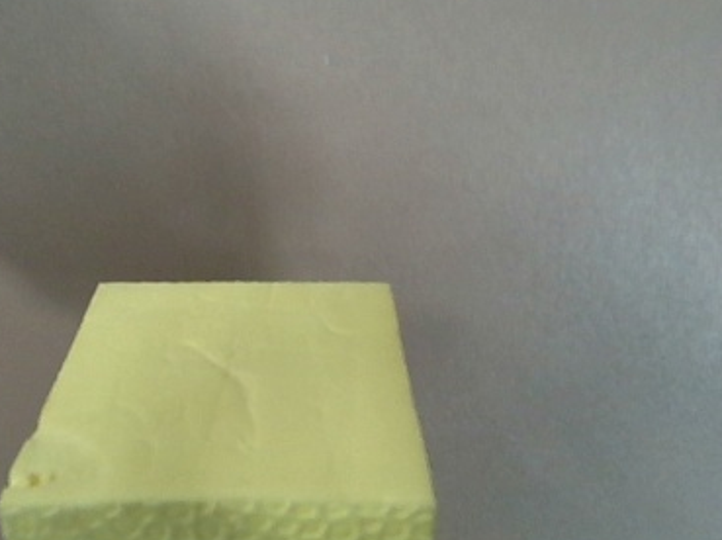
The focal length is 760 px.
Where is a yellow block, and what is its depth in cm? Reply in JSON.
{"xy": [216, 511], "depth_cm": 10.1}
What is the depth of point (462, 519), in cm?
25.5
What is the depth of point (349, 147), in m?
0.21
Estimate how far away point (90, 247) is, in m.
0.23
